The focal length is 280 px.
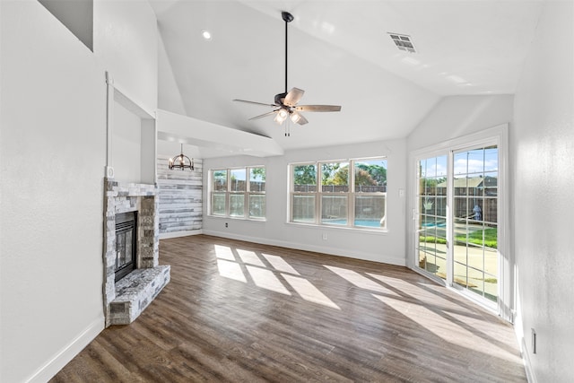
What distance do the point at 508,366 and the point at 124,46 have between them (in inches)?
199

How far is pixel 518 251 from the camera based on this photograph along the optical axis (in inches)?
109

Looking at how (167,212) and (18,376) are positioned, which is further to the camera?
(167,212)

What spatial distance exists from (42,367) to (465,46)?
13.7 ft

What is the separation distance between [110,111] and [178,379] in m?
2.68

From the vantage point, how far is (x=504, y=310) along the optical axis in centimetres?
315

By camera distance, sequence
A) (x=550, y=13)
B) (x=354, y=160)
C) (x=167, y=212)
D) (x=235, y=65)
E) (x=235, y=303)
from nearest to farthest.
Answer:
(x=550, y=13) → (x=235, y=303) → (x=235, y=65) → (x=354, y=160) → (x=167, y=212)

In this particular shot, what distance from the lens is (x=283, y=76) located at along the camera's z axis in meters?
4.76

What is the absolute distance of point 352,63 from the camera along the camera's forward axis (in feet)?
13.3

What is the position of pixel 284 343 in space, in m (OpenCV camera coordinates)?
(-0.02, 1.45, 2.65)

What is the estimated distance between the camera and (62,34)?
2.29 m

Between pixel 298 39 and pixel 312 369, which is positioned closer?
pixel 312 369

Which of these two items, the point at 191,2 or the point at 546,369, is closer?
the point at 546,369

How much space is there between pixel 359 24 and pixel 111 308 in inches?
154

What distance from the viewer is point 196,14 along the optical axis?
170 inches

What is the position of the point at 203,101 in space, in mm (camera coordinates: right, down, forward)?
(-1926, -2059, 6398)

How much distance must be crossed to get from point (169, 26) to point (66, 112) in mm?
3142

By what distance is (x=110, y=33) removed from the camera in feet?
10.00

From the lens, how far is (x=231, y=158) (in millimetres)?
8414

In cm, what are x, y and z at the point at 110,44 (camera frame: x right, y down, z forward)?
(-192, -160, 304)

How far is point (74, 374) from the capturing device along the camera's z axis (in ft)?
7.28

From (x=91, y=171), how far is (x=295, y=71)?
3.24 m

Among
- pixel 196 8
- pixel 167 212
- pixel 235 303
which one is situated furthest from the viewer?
pixel 167 212
